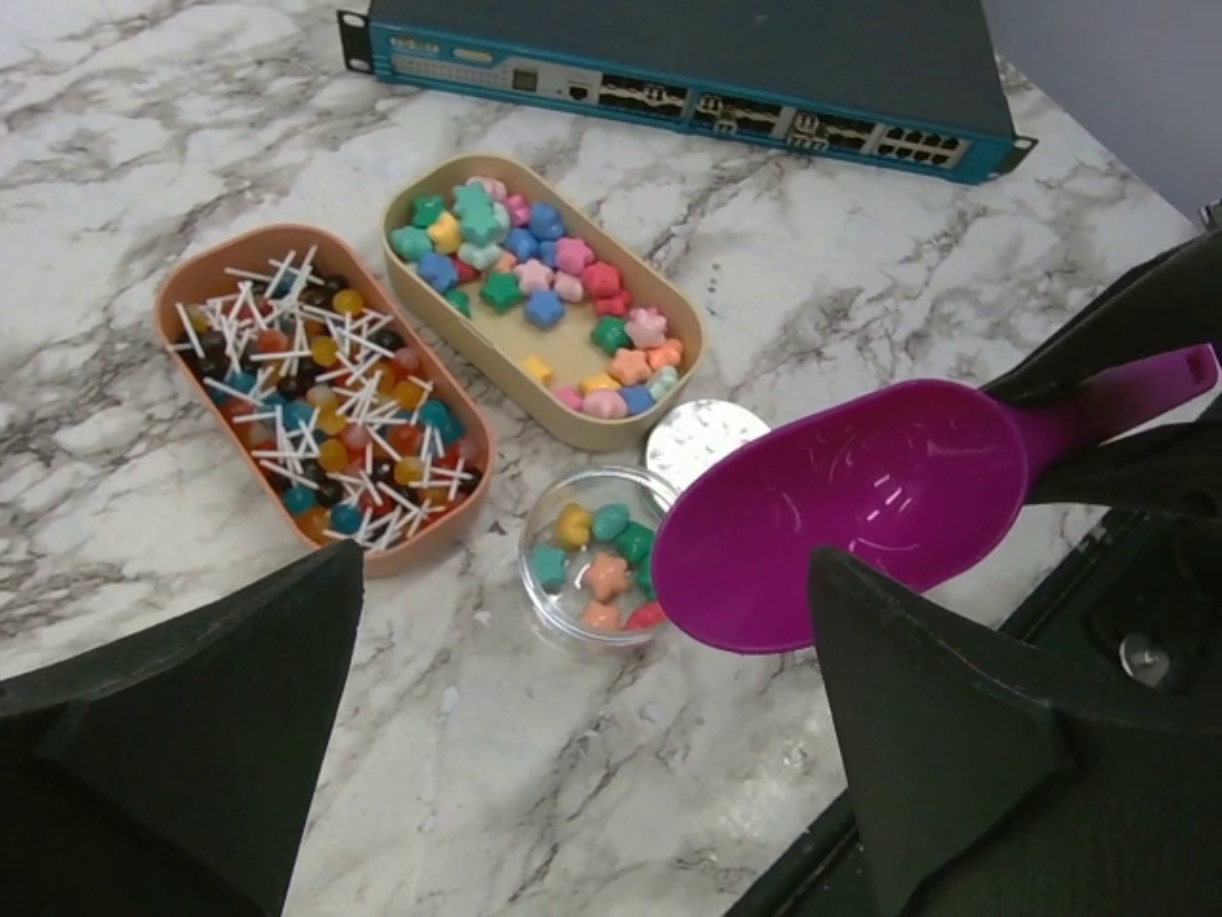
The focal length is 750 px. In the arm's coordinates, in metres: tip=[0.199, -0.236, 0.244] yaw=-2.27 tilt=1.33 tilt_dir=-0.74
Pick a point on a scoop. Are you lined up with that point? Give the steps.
Scoop: pixel (909, 476)
Spot straight below the gripper: (513, 715)
Gap right in the picture ≈ 0.110 m
Gap up in the picture ≈ 0.052 m
Picture right, in the arm's axes = (cos(yaw), sin(yaw)) = (cos(-2.27), sin(-2.27)) = (-0.644, -0.765)
Picture up, in the arm's axes = (-sin(yaw), cos(yaw)) = (0.765, -0.644)
Move = gap right * picture right + gap up * picture up = 0.110 * (-0.644, -0.765) + 0.052 * (0.765, -0.644) = (-0.031, -0.118) m
Target = tip + move = (0.199, -0.236) + (-0.031, -0.118) = (0.168, -0.354) m
Length of the move = sqrt((-0.031)^2 + (-0.118)^2) = 0.122 m
Lined up (within 0.02 m)? 0.122 >= 0.02, so no
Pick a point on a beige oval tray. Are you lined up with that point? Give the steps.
Beige oval tray: pixel (579, 354)
Spot straight below the gripper: (513, 715)
Gap right in the picture ≈ 0.025 m
Gap up in the picture ≈ 0.199 m
Picture right, in the arm's axes = (cos(yaw), sin(yaw)) = (cos(-2.27), sin(-2.27)) = (-0.644, -0.765)
Picture up, in the arm's axes = (-sin(yaw), cos(yaw)) = (0.765, -0.644)
Move = gap right * picture right + gap up * picture up = 0.025 * (-0.644, -0.765) + 0.199 * (0.765, -0.644) = (0.136, -0.147) m
Target = tip + move = (0.199, -0.236) + (0.136, -0.147) = (0.335, -0.383) m
Length of the move = sqrt(0.136^2 + (-0.147)^2) = 0.200 m
Lined up (within 0.02 m)? 0.200 >= 0.02, so no
